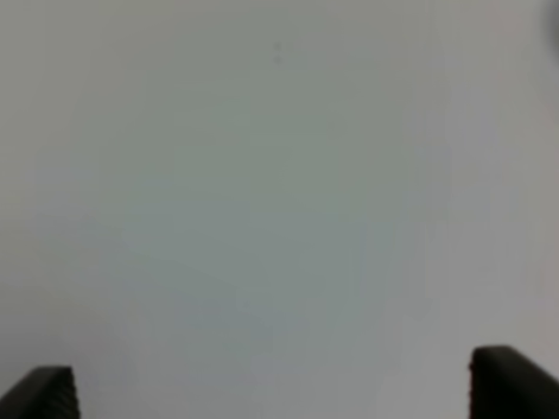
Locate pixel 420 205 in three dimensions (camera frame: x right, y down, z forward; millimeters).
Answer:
(78, -2, 404)

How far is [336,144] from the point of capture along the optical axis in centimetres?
42.4

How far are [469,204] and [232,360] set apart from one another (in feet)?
0.517

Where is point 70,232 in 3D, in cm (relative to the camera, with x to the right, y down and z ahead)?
(-11.1, 1.2, 38.0)

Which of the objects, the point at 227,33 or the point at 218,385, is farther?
the point at 227,33

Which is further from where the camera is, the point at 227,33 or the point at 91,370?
the point at 227,33

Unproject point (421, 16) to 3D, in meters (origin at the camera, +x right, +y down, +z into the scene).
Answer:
(0.095, -0.129, 0.487)

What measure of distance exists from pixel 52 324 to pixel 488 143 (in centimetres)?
26.2

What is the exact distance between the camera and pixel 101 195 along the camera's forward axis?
0.393 m

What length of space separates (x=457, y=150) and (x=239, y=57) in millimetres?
146

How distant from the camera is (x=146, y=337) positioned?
13.77 inches

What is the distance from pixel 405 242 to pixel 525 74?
148 millimetres

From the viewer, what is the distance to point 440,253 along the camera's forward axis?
1.268 feet

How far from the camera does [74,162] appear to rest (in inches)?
15.89

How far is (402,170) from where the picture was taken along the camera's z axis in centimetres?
41.8

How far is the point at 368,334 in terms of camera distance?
0.360 meters

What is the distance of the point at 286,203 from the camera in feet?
1.308

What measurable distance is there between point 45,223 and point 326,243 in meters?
0.150

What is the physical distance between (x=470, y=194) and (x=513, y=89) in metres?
0.085

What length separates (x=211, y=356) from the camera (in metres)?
0.347
